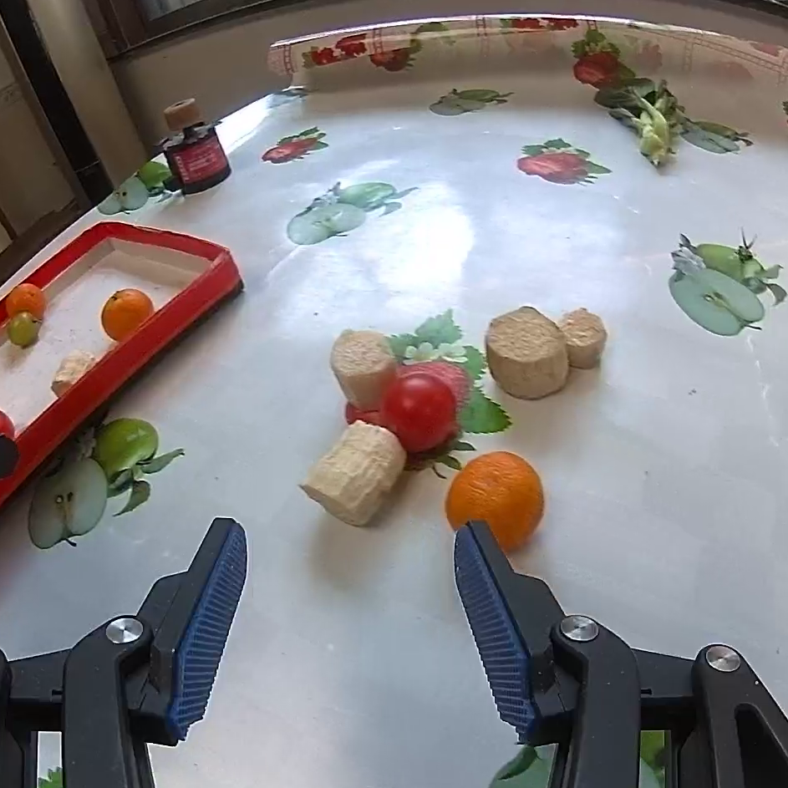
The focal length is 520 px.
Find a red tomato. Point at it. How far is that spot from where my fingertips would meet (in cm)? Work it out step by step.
Where the fingertips would meet: at (351, 540), depth ~ 12.9 cm
Red tomato: at (419, 409), depth ~ 19.8 cm
Ahead = object depth - fingertip depth = 19.8 - 12.9 = 6.9 cm
Right of the fingertips ~ 2.7 cm
Down from the fingertips ~ -3.2 cm
Distance = sqrt(ahead**2 + right**2 + down**2) = sqrt(6.9**2 + 2.7**2 + (-3.2)**2) = 8.1 cm
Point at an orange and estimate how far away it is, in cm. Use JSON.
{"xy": [498, 488], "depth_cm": 16.3}
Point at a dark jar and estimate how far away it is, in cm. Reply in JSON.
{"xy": [196, 156], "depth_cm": 44.4}
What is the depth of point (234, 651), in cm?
17.4
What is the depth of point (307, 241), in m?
0.347
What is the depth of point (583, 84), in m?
0.458
